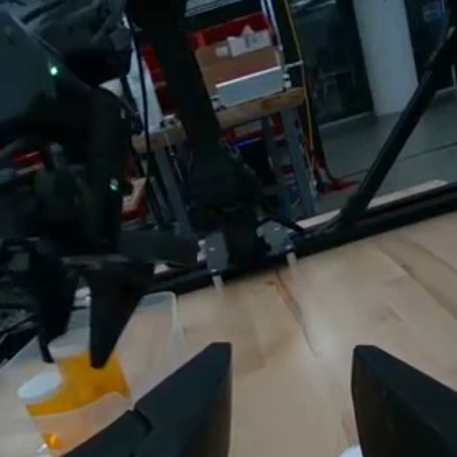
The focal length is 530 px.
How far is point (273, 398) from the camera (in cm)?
45.8
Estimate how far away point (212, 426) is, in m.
0.080
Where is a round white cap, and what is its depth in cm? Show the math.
Location: (43, 385)
Edge pixels: (19, 398), (61, 378)
Span in pixels = sqrt((61 - 19)^2 + (398 - 378)^2) = 47 px
Actual span: about 3.6 cm
Depth = focal length * actual span / span in pixels = 530 * 3.6 / 47 = 40.6 cm
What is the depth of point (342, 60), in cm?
480.3
